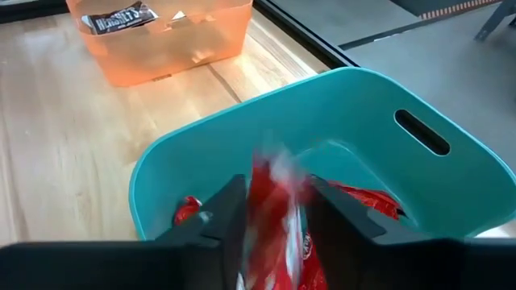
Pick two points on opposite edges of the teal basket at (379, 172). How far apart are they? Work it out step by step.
Physical size: about 21.5 cm
Edge pixels: (143, 153), (492, 152)
Apparent size = sqrt((492 - 143)^2 + (153 - 152)^2) = 349 px
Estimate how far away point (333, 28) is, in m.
2.064
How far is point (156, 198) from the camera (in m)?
0.151
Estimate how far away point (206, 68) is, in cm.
32.3
